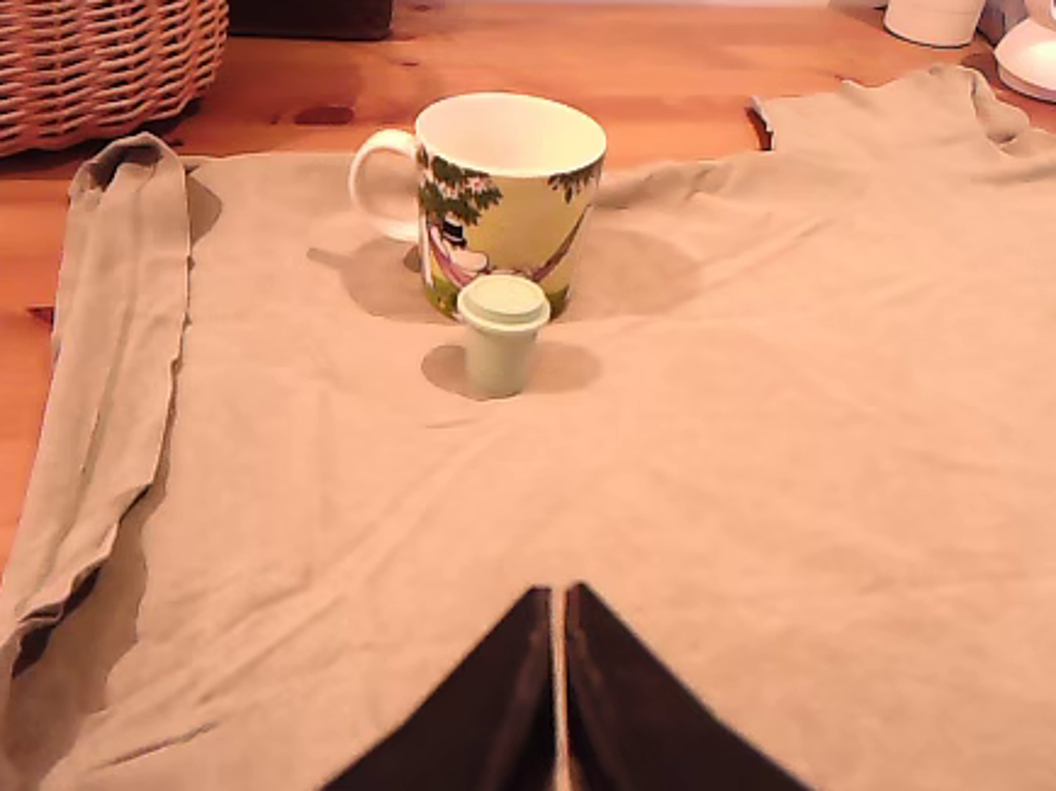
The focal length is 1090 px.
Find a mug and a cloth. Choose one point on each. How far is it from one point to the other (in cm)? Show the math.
Mug: pixel (538, 178), depth ≈ 44.2 cm
Cloth: pixel (896, 422), depth ≈ 45.9 cm
Difference across the image ≈ 17.9 cm
Depth difference = 45.9 - 44.2 = 1.7 cm
Distance = sqrt(difference across the image^2 + depth difference^2) = sqrt(17.9^2 + 1.7^2) = 18.0 cm
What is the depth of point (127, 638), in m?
0.334
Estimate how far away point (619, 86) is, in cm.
73.6
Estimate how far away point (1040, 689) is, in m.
0.351
